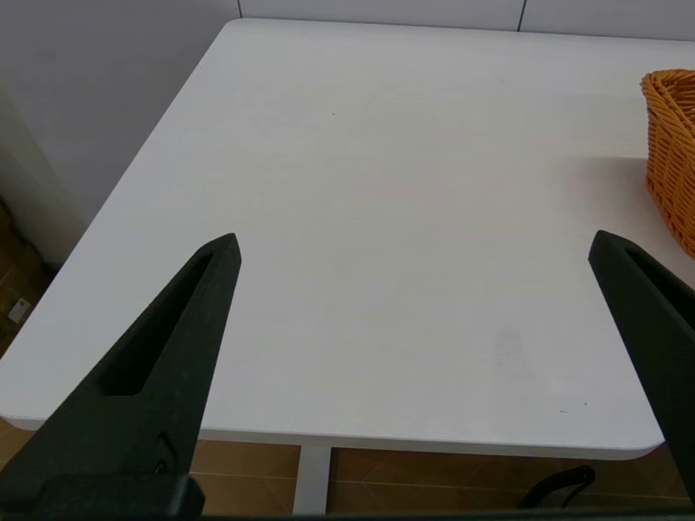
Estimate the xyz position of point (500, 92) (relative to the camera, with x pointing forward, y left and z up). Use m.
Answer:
(0.545, -0.183, 0.201)

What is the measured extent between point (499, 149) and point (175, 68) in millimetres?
547

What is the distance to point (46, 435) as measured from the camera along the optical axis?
69 millimetres

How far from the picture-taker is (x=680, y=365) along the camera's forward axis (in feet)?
0.262

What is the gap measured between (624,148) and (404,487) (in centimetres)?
68.8

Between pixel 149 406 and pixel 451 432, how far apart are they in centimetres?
23.0

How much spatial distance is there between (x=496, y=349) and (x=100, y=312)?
272 mm

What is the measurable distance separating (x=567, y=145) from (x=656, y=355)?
0.440 m

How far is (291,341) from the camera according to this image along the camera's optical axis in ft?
1.040

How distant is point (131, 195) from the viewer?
1.383 ft

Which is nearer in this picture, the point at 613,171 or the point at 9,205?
the point at 613,171

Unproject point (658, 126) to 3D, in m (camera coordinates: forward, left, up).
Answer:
(0.357, -0.252, 0.109)

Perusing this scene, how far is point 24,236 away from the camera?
112.5cm

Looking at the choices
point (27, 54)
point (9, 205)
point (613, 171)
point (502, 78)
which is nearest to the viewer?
point (613, 171)

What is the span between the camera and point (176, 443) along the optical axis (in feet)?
0.264

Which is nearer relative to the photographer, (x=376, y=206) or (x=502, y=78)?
(x=376, y=206)

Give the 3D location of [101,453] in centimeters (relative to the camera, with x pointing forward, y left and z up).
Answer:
(6.6, 3.3, -2.6)

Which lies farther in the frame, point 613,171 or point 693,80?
point 613,171

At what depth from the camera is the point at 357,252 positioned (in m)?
0.371

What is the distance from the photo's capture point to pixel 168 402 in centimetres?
7.9

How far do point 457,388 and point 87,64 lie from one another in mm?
778

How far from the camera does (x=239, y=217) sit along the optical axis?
1.317 feet

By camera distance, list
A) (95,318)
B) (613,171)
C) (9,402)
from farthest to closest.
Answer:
(613,171) > (95,318) > (9,402)
